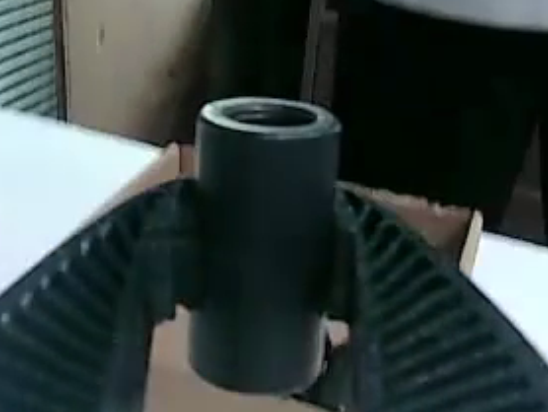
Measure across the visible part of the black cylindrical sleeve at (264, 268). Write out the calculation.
Real size ≈ 4.5 cm
Edge pixels: (261, 393), (269, 99)
Size in the image = sqrt((269 - 261)^2 + (393 - 99)^2) = 294 px
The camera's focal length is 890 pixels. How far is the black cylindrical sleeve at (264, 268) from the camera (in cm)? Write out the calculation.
Distance from the camera = focal length * real size / size in the image = 890 * 4.5 / 294 = 13.6 cm
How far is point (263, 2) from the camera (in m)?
1.741
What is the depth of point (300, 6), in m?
1.817
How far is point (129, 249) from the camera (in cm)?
11.7
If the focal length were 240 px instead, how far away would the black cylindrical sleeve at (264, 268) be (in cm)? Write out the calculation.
Distance from the camera = focal length * real size / size in the image = 240 * 4.5 / 294 = 3.7 cm
